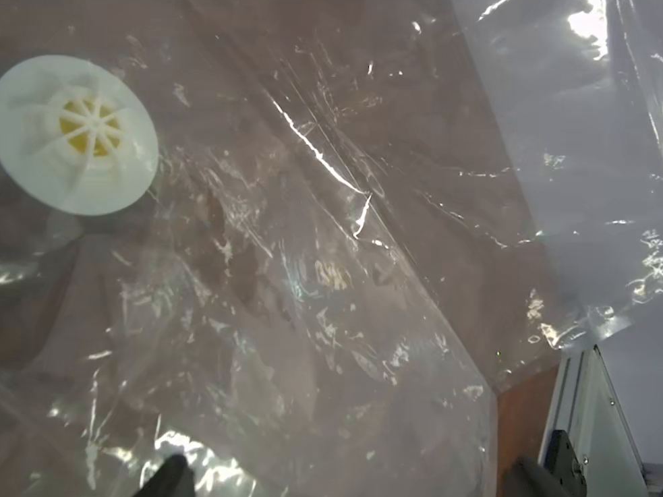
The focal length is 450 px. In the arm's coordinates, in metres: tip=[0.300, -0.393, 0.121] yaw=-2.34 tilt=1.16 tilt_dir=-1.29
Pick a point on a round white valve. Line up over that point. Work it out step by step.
Round white valve: pixel (72, 133)
Where the gripper would land: (129, 430)
Gap right in the picture ≈ -0.042 m
Gap up in the picture ≈ 0.086 m
Picture right, in the arm's axes = (cos(yaw), sin(yaw)) = (cos(-2.34), sin(-2.34)) = (-0.696, -0.718)
Picture up, in the arm's axes = (-sin(yaw), cos(yaw)) = (0.718, -0.696)
Move = gap right × picture right + gap up × picture up = -0.042 × (-0.696, -0.718) + 0.086 × (0.718, -0.696) = (0.091, -0.030) m
Goal = tip + move = (0.300, -0.393) + (0.091, -0.030) = (0.391, -0.423) m
Distance to move = √(0.091² + (-0.030)²) = 0.096 m
Lined up to begin with (within 0.02 m)? 0.096 ≥ 0.02, so no
